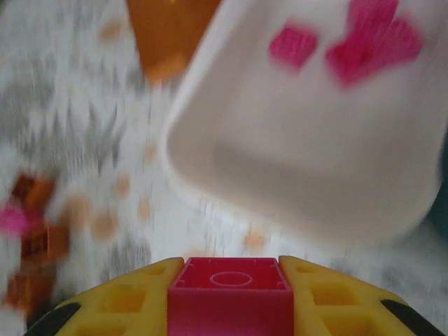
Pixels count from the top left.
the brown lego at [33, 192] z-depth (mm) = 265
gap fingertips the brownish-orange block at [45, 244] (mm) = 222
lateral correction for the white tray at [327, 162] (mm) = 78 to the right
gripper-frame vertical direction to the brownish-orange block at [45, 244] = down
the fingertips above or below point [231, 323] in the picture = above
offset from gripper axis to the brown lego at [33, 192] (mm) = 189 to the left / 62 down
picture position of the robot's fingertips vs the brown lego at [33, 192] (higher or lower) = lower
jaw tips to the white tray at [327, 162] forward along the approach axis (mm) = 122
